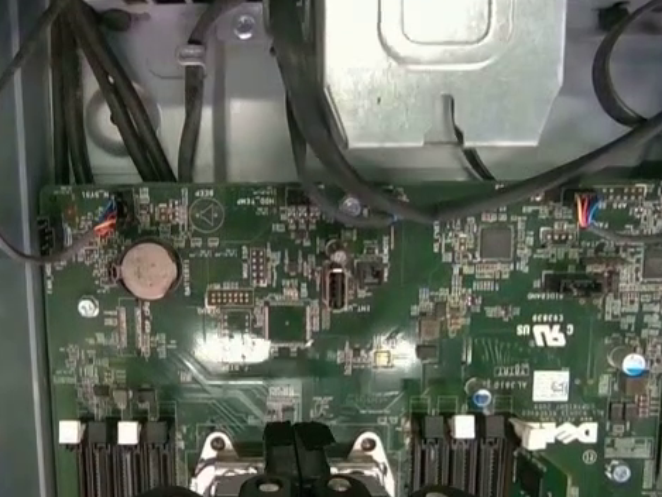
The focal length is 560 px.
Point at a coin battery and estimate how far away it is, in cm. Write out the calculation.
Position in the image: (147, 266)
Endpoints: (127, 291), (171, 247)
Size in pixels = sqrt((171 - 127)**2 + (291 - 247)**2) = 62 px
True size ~ 2.2 cm
Distance = focal length * true size / size in pixels = 560 * 2.2 / 62 = 19.9 cm
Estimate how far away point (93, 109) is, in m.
0.211
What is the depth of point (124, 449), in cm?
20.6
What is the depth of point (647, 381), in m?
0.202
